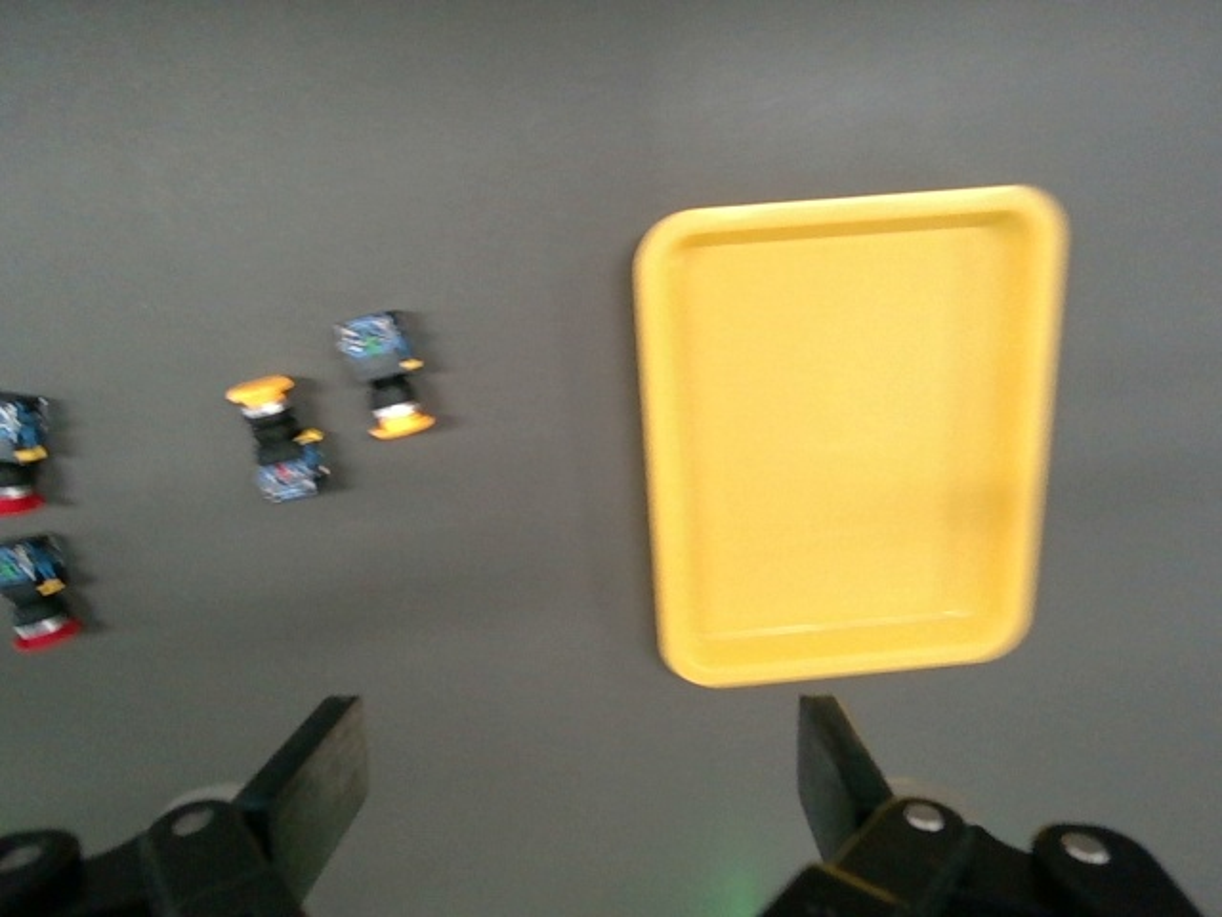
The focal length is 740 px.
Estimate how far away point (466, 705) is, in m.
0.577
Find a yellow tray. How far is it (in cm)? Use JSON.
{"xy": [850, 354], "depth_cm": 49.9}
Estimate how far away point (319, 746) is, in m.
0.129
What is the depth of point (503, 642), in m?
0.562
